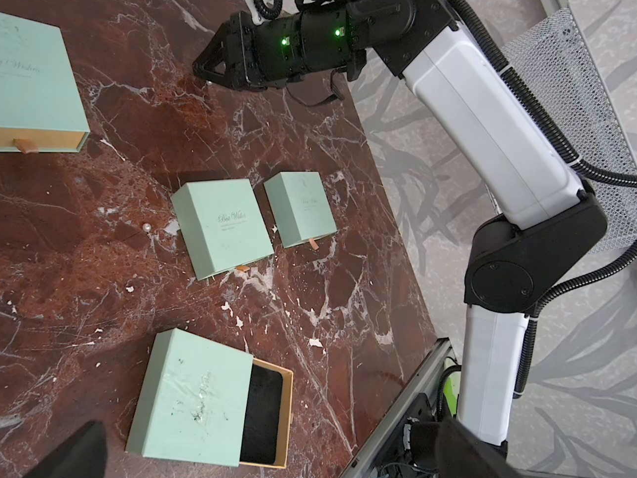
Question: Give me the depth of the box at [225, 235]. (Unit: cm) Just the number.
Answer: 35.2

Question: How wide is the box at [225, 235], so I know how far to open the claw (cm)? Just the number.
Answer: 9.4

